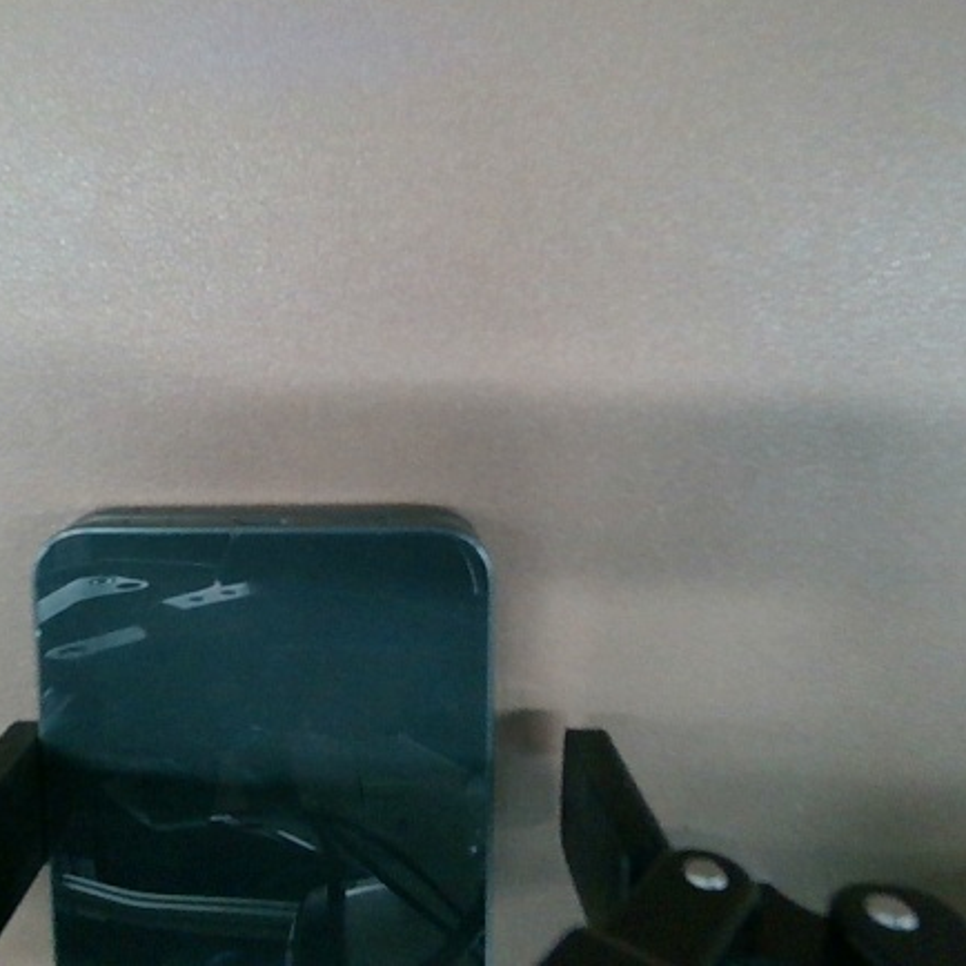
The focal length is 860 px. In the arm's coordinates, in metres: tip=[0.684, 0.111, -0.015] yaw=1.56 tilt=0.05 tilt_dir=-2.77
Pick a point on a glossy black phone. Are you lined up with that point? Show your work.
Glossy black phone: at (265, 657)
Where the gripper would land: (318, 748)
Offset right in the picture ≈ -0.005 m
Offset up in the picture ≈ 0.026 m
Picture right, in the arm's axes = (cos(yaw), sin(yaw)) = (cos(1.56), sin(1.56)) = (0.011, 1.000)
Picture up, in the arm's axes = (-sin(yaw), cos(yaw)) = (-1.000, 0.011)
Move = offset right · picture right + offset up · picture up = -0.005 · (0.011, 1.000) + 0.026 · (-1.000, 0.011) = (-0.026, -0.005) m
Goal = tip + move = (0.684, 0.111) + (-0.026, -0.005) = (0.658, 0.106) m
Length of the move = √((-0.026)² + (-0.005)²) = 0.026 m
Lined up (within 0.02 m)? 0.026 ≥ 0.02, so no
